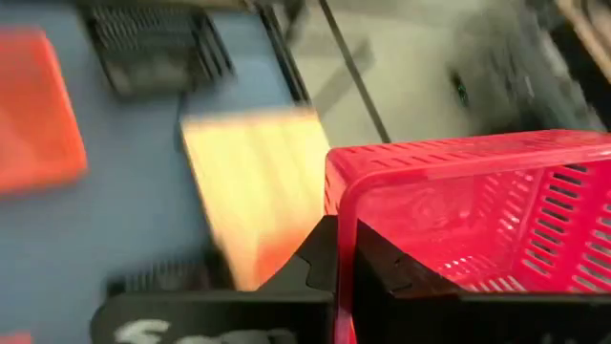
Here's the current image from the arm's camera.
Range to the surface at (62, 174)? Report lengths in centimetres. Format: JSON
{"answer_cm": 29.3}
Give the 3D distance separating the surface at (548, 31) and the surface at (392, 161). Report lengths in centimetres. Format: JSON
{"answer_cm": 268.2}
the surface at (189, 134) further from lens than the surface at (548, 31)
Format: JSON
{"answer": false}
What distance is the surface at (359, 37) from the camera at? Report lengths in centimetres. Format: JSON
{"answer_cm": 206.6}
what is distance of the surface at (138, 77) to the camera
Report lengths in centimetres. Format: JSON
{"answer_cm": 39.1}
